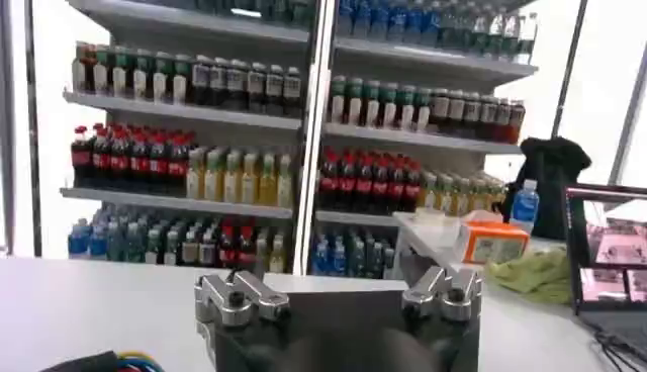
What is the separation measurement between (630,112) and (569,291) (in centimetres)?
206.9

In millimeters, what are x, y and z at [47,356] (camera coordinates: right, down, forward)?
(-312, 183, 369)

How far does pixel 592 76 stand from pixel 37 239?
291.4cm

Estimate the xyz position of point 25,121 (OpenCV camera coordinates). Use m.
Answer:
(-1.648, -0.383, 1.808)

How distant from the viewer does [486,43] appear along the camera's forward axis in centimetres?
140.2

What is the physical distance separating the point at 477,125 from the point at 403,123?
335 mm

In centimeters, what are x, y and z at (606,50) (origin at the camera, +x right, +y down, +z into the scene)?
(166.0, -84.5, 197.3)

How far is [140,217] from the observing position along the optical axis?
1.45m

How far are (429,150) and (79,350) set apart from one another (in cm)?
163.9

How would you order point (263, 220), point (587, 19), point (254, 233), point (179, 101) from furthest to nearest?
1. point (587, 19)
2. point (263, 220)
3. point (254, 233)
4. point (179, 101)

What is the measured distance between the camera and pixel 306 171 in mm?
1229

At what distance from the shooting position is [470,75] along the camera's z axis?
1.58 metres

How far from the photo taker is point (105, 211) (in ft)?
4.98

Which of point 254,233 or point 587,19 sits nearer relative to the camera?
point 254,233

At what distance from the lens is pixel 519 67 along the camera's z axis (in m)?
1.41

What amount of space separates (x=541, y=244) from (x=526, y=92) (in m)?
1.12

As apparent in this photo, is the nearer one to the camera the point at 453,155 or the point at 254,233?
the point at 254,233

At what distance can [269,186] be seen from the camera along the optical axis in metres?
1.37

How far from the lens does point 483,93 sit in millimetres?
1744

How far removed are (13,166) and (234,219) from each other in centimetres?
136.4

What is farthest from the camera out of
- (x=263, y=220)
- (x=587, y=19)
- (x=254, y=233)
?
(x=587, y=19)

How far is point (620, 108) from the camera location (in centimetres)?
205.8

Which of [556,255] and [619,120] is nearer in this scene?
[556,255]
